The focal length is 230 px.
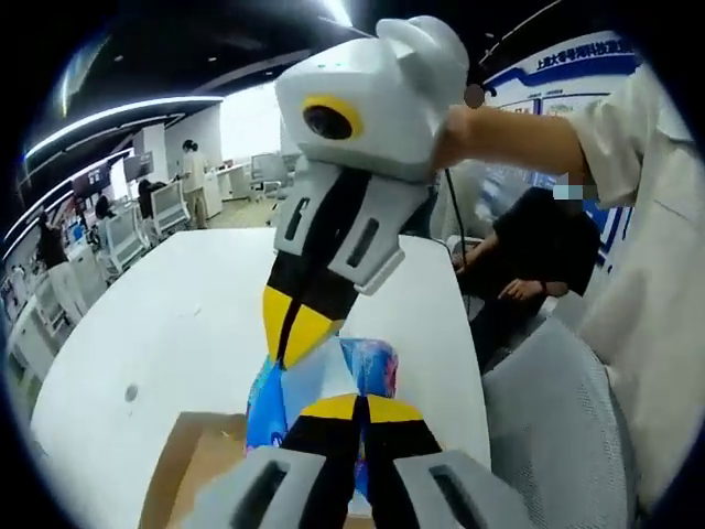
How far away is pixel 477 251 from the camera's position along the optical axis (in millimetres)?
965

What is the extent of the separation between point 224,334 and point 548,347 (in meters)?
0.53

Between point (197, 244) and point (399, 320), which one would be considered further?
point (197, 244)

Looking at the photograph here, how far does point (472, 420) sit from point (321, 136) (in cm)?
35.2

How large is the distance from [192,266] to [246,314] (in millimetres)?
356

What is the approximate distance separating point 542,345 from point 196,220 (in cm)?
386.5

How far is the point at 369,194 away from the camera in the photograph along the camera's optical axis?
118mm

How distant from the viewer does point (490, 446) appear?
0.805ft

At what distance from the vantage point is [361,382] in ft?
0.40

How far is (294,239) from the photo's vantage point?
0.421ft

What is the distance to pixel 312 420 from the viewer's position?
78 millimetres

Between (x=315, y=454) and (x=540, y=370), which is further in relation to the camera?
(x=540, y=370)

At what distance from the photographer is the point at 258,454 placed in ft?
0.16

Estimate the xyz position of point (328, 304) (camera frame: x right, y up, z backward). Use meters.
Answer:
(-0.018, -0.010, -0.122)

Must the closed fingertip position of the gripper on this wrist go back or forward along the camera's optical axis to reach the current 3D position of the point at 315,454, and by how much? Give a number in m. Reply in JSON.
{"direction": "back", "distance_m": 0.067}

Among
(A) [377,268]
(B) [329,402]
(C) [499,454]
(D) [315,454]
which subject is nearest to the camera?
(D) [315,454]

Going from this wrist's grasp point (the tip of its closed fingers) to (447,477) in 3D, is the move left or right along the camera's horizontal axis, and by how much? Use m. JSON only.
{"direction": "right", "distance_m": 0.027}

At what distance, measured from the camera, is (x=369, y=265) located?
0.390 feet

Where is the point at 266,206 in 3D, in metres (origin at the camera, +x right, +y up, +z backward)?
(-1.588, 1.305, -3.393)

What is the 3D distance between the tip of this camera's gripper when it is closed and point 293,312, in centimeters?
5.2

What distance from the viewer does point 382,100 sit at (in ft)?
0.22

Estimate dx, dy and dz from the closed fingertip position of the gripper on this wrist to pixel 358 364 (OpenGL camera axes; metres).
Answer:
(0.000, 0.005, -0.006)

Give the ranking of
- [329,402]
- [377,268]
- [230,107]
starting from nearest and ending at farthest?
1. [329,402]
2. [377,268]
3. [230,107]

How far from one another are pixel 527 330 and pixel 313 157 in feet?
3.35

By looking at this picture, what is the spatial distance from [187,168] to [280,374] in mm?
3490

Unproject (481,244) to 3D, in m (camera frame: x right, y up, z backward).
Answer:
(0.564, 0.202, -0.990)

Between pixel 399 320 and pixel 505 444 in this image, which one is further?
pixel 399 320
